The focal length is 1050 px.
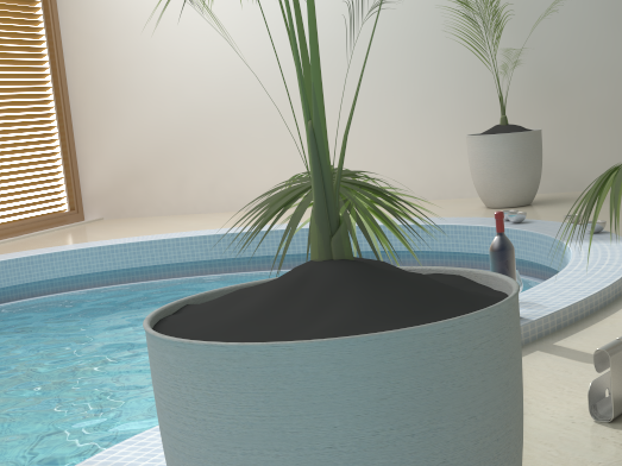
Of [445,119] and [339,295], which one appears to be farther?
[445,119]

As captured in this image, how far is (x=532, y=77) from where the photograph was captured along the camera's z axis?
9.82 metres

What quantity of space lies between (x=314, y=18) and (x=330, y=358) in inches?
23.1

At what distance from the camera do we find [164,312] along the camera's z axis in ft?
6.44

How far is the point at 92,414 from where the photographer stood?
472 centimetres

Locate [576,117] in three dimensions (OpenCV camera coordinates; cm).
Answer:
(248, -109, 972)

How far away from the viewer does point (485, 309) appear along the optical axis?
165 cm

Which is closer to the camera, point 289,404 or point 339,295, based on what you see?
point 289,404

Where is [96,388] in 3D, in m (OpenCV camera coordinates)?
(-1.03, 0.75, 5.19)

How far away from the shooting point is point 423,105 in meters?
10.2

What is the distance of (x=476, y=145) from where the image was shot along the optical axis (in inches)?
351

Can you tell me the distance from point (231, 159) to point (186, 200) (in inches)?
27.1

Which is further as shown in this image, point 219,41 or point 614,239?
point 219,41

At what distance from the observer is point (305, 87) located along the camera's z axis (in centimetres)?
182

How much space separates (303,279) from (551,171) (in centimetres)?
841

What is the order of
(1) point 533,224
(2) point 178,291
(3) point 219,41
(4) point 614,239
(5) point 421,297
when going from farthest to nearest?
(3) point 219,41, (2) point 178,291, (1) point 533,224, (4) point 614,239, (5) point 421,297

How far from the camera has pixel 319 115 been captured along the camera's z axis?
1.82 meters

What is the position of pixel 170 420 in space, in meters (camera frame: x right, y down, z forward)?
(-0.23, 0.30, 1.73)

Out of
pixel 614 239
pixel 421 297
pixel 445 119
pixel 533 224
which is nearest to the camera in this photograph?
pixel 421 297

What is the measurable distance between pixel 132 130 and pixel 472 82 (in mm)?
3703

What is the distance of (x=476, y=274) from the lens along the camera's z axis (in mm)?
2024

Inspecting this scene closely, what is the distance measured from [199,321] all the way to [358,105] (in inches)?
344

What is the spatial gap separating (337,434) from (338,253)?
15.1 inches
